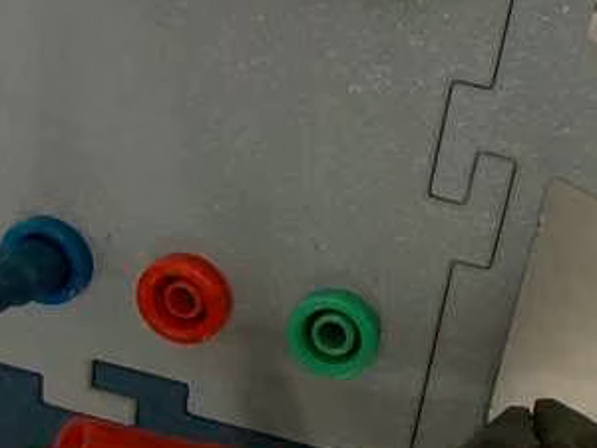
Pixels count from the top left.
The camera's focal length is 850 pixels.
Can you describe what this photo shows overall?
Three round plastic pieces in blue, red and green sit in a rough row on a grey floor of interlocking mats. Part of a dark blue mat and a red object show at the bottom left, and a pale flat surface is at the right. Dark gripper tips are just visible at the bottom right corner.
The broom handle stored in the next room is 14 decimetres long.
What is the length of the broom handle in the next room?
The broom handle is 14 decimetres long.
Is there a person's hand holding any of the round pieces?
No, no hand is holding any of them.
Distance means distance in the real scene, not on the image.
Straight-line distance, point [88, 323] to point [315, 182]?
46 mm.
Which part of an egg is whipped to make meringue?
The egg white
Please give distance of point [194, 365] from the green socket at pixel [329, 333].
24 mm.
